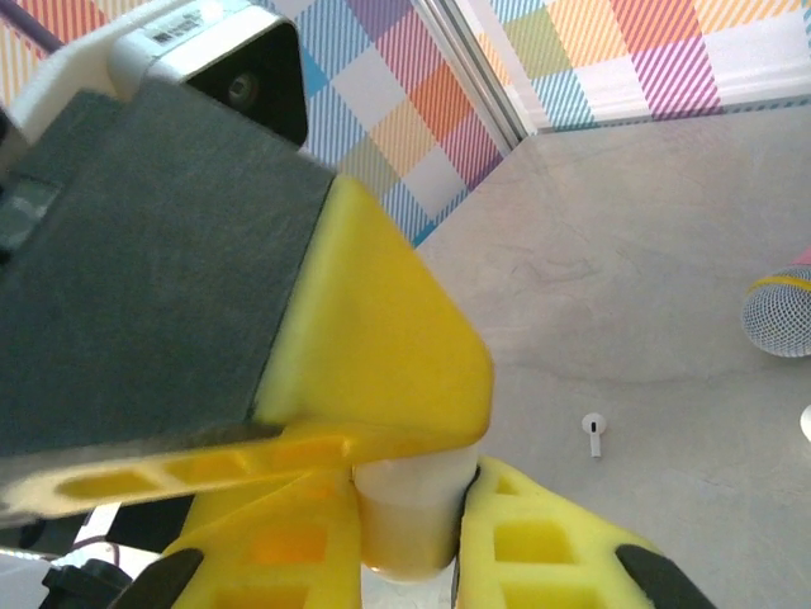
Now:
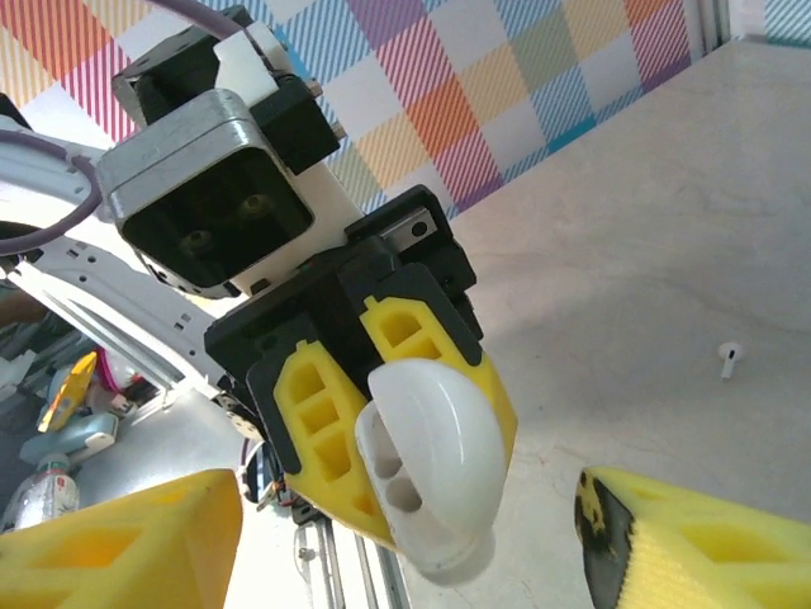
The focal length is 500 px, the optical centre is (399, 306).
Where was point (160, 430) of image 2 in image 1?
out of view
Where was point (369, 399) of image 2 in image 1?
out of view
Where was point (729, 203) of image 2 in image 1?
[558, 271]
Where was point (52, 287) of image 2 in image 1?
out of view
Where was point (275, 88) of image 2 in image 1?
moved
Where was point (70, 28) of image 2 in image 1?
out of view
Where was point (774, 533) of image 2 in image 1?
on the gripper
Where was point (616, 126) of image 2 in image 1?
[450, 226]
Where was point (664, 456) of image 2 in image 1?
hidden
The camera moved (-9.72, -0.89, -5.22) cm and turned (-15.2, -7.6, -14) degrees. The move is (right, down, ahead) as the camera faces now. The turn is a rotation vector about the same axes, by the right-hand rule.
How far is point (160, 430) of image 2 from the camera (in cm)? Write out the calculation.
In image 1: out of view, so can't triangulate
Estimated depth ≈ 76.2 cm
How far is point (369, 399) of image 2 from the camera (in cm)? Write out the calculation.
In image 1: out of view, so can't triangulate
Estimated depth ≈ 18.8 cm
